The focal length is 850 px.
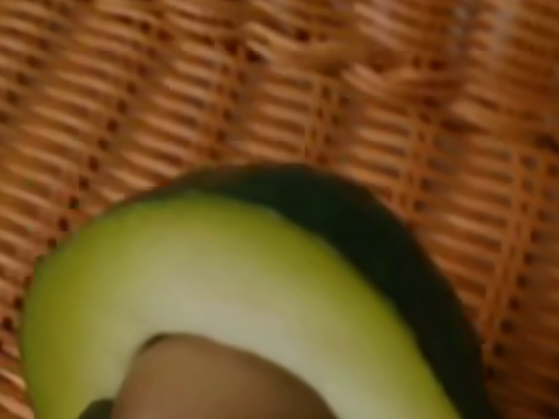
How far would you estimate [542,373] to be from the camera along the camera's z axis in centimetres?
16.6

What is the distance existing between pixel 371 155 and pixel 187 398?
106 millimetres

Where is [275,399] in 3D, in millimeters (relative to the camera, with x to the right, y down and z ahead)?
(0, 19, 85)

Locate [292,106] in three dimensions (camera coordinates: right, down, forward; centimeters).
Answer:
(0.3, -2.3, 18.8)

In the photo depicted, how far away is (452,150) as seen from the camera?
18.1cm

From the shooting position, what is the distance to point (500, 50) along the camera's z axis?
6.83 inches

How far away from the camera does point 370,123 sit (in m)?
0.185

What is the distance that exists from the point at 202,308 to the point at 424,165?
10.2 cm

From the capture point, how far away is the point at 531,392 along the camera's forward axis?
165 mm

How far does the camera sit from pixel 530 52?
6.75 inches

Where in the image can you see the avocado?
(232,292)

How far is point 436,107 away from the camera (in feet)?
0.600

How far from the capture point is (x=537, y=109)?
0.177 metres
